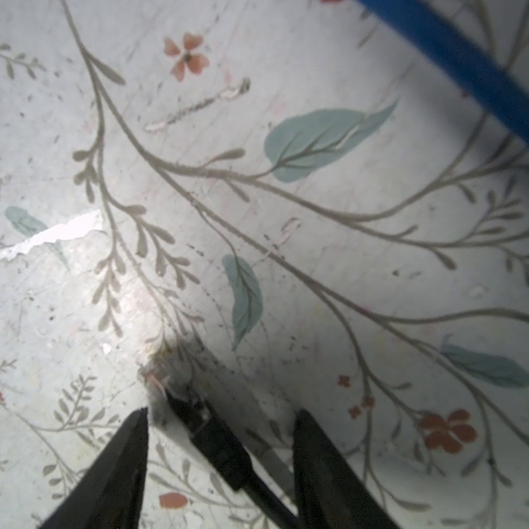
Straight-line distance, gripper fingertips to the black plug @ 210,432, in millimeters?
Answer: 7 mm
